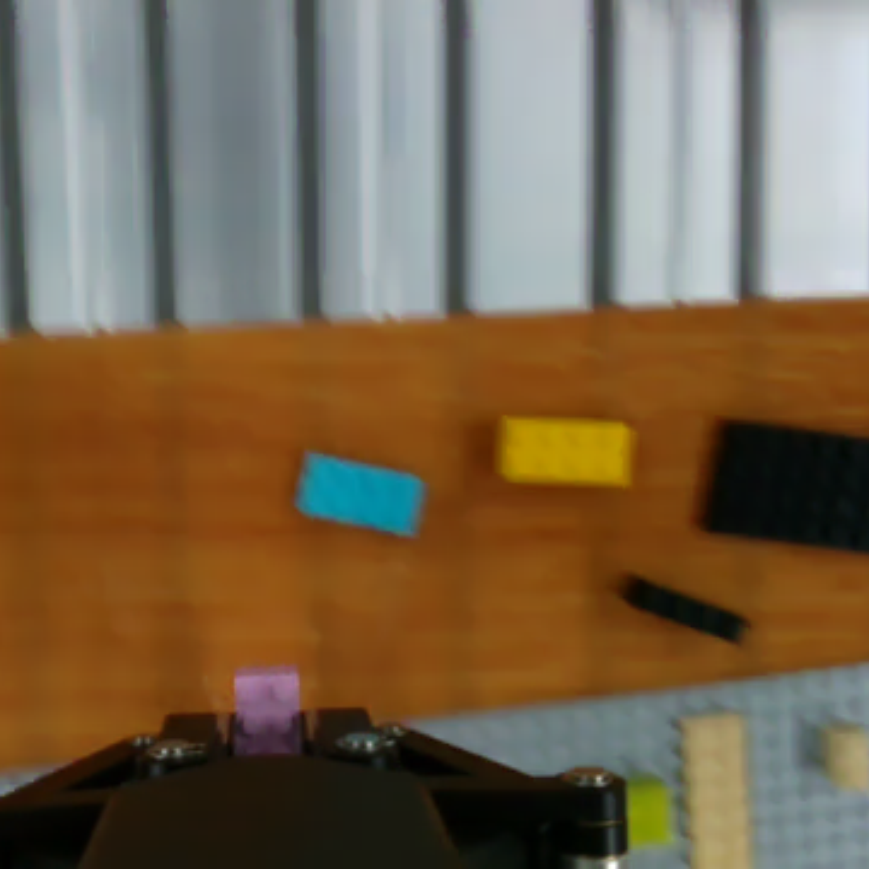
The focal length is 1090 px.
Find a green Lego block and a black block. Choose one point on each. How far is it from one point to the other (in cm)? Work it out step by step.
Green Lego block: at (648, 812), depth ≈ 30.3 cm
Black block: at (809, 486), depth ≈ 30.0 cm
Difference in the image plane ≈ 10.0 cm
Depth difference = 30.3 − 30.0 = 0.3 cm
Distance = √(difference in the image plane² + depth difference²) = √(10.0² + 0.3²) = 10.0 cm
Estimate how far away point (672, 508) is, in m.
0.305
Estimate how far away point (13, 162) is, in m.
0.296
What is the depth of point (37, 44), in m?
0.293
